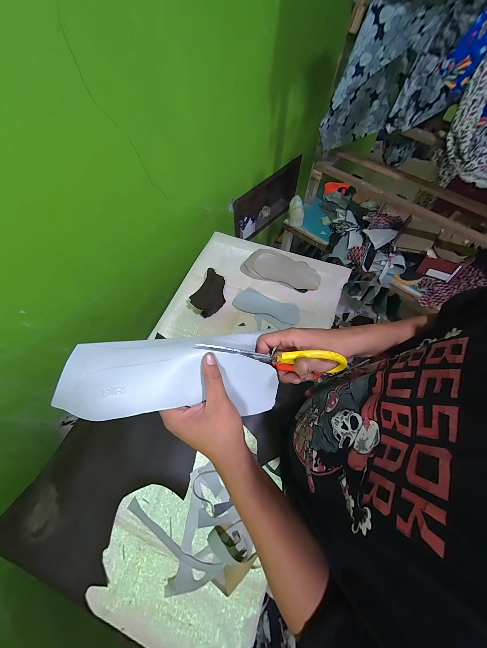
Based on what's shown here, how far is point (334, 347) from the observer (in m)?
0.325

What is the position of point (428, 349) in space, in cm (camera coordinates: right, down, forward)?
(20.7, 2.8, 25.8)

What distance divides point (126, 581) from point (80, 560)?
0.397 ft

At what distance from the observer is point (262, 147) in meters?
1.290

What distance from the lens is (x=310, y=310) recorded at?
0.870m

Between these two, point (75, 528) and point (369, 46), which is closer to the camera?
point (75, 528)

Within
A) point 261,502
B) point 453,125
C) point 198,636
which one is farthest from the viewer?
point 453,125

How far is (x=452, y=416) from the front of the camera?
19.7 cm

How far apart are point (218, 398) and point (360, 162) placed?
1235 millimetres

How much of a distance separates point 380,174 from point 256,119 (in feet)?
2.166

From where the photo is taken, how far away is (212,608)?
1.712 feet

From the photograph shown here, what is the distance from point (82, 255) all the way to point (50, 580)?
95.1cm

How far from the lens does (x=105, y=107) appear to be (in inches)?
26.61

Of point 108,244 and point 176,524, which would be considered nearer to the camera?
point 176,524

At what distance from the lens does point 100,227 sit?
0.895 metres

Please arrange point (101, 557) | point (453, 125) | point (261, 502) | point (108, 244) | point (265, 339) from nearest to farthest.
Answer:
point (261, 502) < point (265, 339) < point (101, 557) < point (453, 125) < point (108, 244)

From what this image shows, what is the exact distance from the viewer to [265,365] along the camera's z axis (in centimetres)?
32.2

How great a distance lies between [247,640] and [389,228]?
1.446 m

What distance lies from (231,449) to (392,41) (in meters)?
1.071

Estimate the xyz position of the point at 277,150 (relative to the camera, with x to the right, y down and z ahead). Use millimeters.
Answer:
(200, -1008, 1341)

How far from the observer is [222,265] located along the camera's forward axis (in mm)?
956

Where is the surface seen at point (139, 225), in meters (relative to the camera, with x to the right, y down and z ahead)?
(-0.446, -0.424, 0.990)

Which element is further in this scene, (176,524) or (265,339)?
(176,524)
